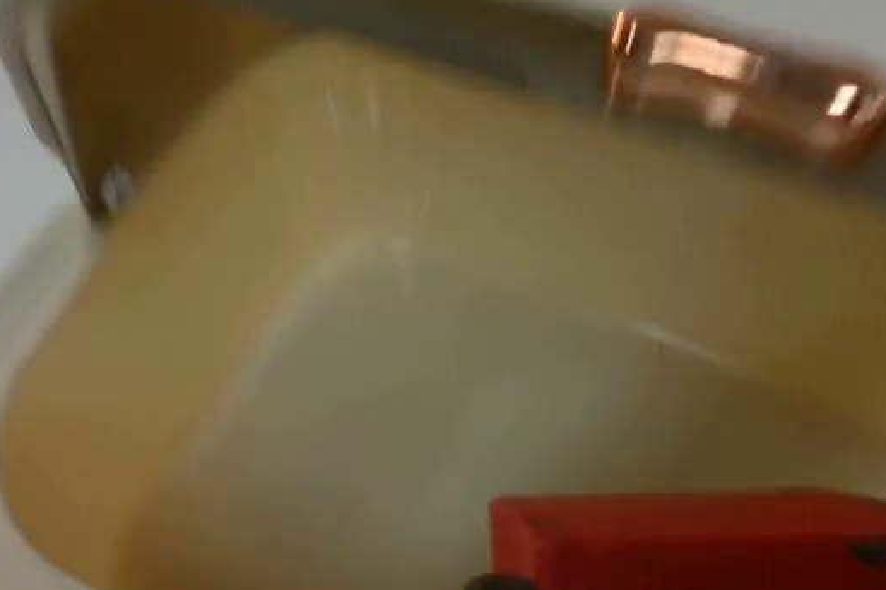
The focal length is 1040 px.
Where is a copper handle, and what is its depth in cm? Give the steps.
Position in the image: (669, 65)
Endpoints: (609, 53), (885, 121)
Span in the image = sqrt((885 - 609)^2 + (121 - 53)^2) = 284 px
True span: about 4.4 cm
Depth = focal length * true span / span in the image = 1040 * 4.4 / 284 = 16.1 cm
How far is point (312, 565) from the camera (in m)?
0.387
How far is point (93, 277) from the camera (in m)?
0.327
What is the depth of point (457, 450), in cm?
40.6
